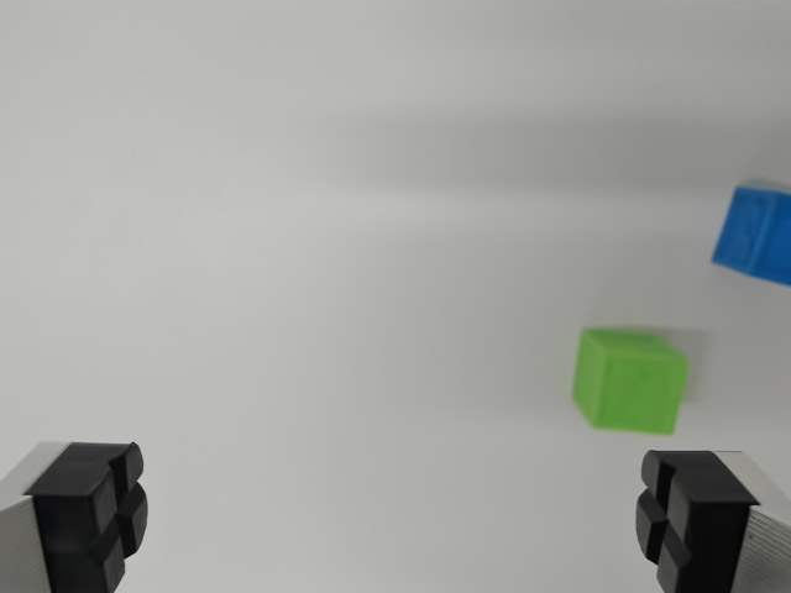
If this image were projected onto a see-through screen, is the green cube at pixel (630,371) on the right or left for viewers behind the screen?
left
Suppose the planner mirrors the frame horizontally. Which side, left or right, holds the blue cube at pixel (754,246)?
left
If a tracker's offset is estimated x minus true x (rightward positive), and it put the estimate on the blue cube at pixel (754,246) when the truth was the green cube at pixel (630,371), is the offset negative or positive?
positive
